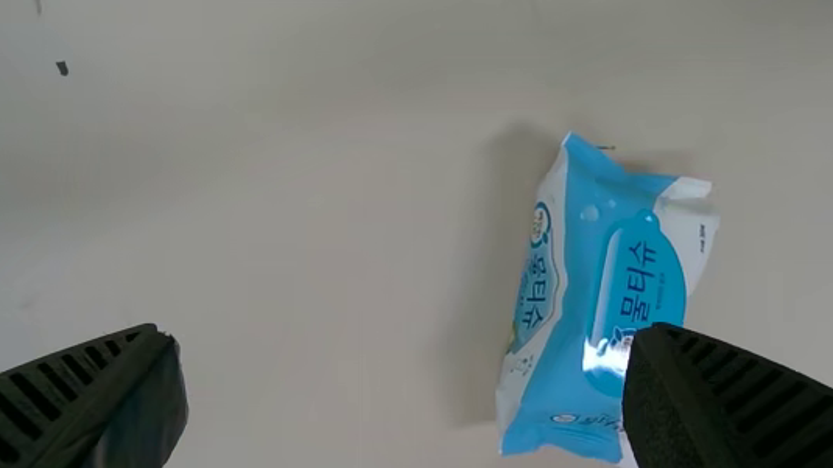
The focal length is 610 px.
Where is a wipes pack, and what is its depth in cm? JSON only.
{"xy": [603, 305], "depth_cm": 25.7}
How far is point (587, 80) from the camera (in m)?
0.320
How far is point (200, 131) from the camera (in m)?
0.278
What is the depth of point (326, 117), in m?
0.290
